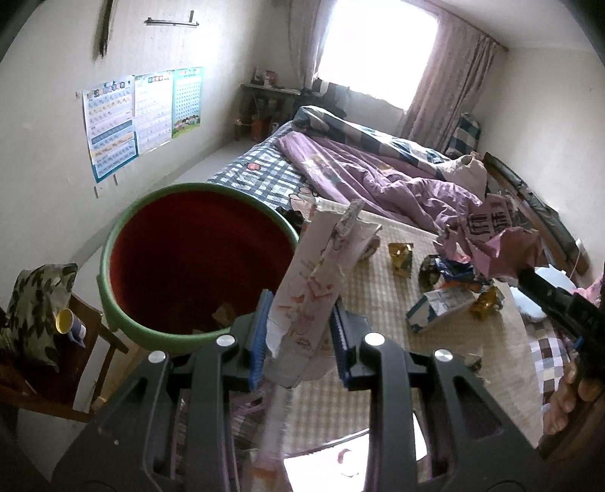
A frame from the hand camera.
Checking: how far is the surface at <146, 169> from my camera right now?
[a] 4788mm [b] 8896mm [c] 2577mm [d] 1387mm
[d] 1387mm
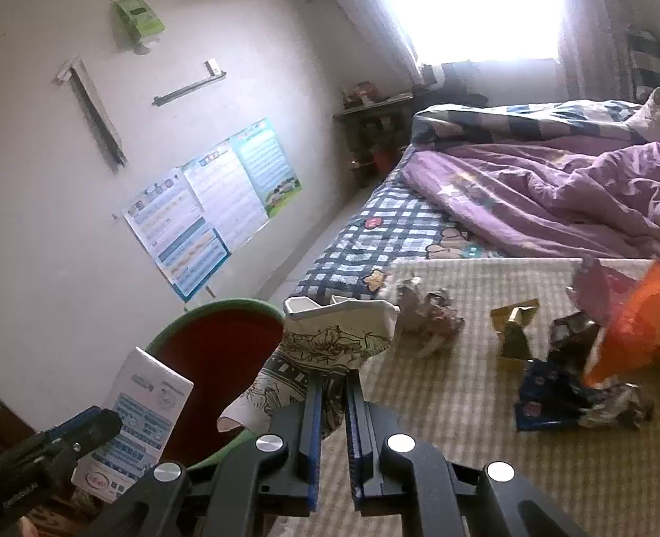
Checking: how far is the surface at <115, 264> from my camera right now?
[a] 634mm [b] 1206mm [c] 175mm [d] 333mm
[b] 1206mm
